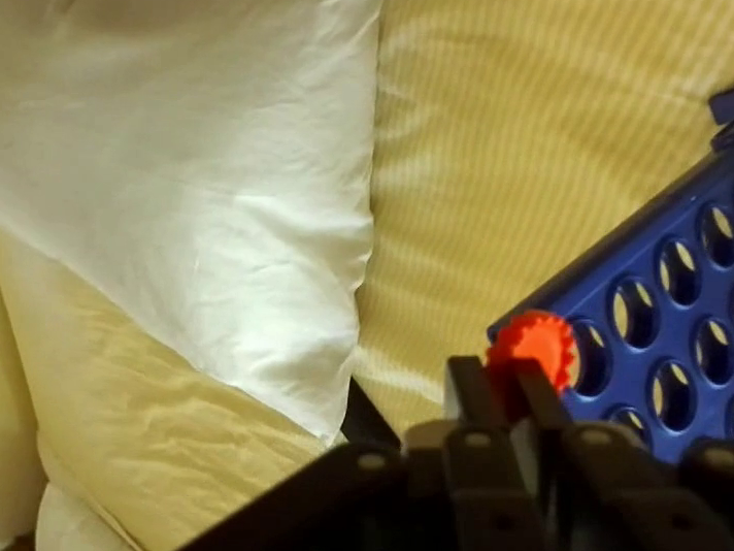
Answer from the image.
What distance separates point x=525, y=4 from the camera, in mm? about 439 millimetres
depth of point x=659, y=548
Report lengths in mm. about 91 millimetres
What's the depth of point x=82, y=477 in this frame, in mm? about 1550 millimetres
